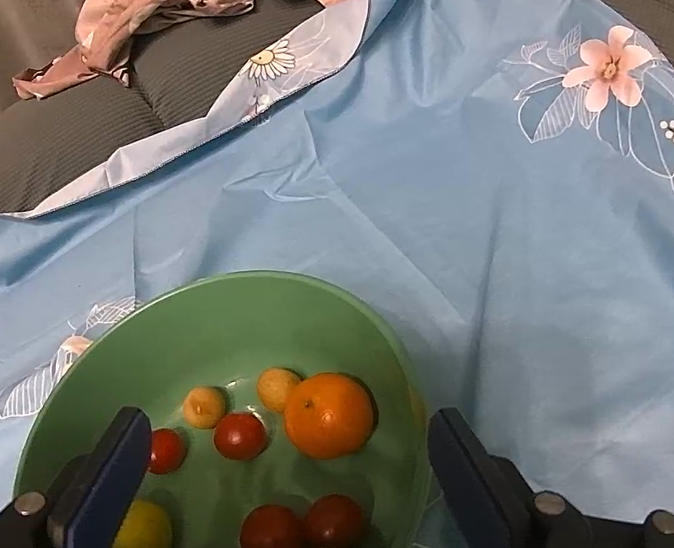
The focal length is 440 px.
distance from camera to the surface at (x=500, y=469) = 8cm
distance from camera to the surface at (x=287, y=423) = 21cm
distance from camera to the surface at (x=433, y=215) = 35cm
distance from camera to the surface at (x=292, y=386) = 24cm
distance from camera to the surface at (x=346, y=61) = 48cm
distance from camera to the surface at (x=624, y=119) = 34cm
